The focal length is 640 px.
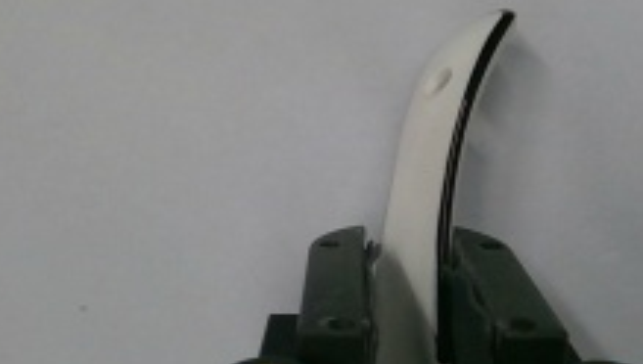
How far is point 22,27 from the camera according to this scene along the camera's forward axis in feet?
0.486

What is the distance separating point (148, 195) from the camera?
127mm

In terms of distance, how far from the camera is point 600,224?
0.111m

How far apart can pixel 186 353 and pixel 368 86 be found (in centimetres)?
6.2

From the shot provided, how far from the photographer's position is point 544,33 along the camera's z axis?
0.417 ft

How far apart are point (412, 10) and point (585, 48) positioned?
0.115ft

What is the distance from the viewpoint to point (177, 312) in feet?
0.382

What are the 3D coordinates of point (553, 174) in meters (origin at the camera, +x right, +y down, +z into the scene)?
(0.042, -0.001, 0.116)

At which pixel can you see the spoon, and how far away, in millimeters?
(444, 115), 96 millimeters

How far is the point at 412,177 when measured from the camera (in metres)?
0.095

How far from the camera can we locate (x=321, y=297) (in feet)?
0.252

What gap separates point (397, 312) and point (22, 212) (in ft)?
0.272

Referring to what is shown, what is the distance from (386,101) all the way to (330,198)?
2.3 centimetres

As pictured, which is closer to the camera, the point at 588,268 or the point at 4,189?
the point at 588,268

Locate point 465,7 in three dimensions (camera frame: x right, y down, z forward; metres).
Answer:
(0.029, -0.035, 0.132)

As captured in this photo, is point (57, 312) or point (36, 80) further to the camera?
point (36, 80)

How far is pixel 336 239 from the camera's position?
3.60 inches

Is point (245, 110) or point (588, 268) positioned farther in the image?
point (245, 110)
